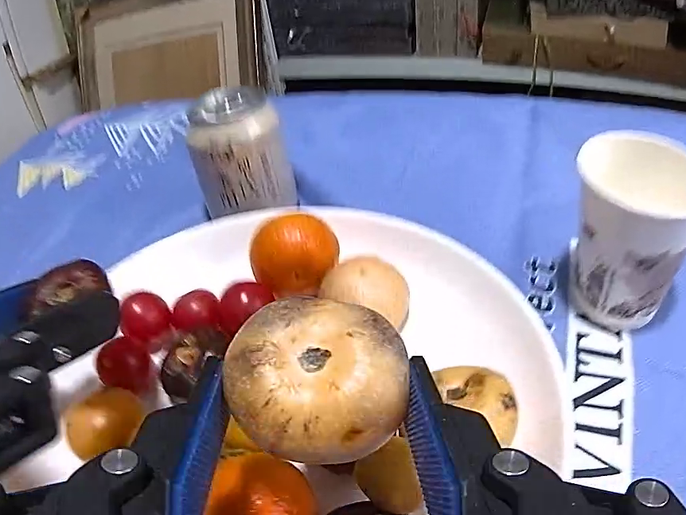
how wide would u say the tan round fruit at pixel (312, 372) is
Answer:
4.2 centimeters.
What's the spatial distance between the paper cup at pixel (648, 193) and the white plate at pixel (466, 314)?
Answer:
11.8 centimeters.
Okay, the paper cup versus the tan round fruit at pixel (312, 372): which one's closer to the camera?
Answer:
The tan round fruit.
